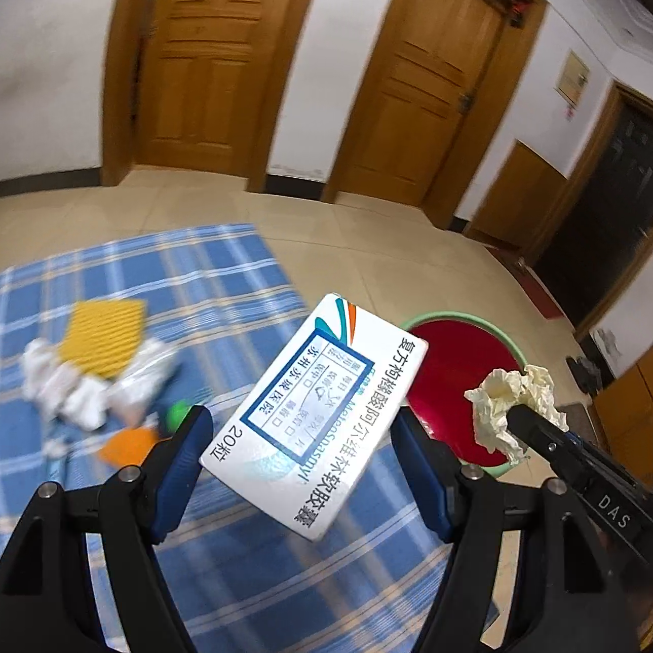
Q: Tell me whether the box @ <298, 443> has to head closer to the camera or farther from the camera to reach the blue plaid cloth @ <251, 585>.
[A] closer
[B] farther
A: B
Q: Based on the image, is the box @ <298, 443> less than 9.5 centimetres across?
[A] Yes
[B] No
A: A
Q: On the screen, which way vertically is the blue plaid cloth @ <251, 585> from the box @ <298, 443>? Up or down?
[A] down
[B] up
A: A
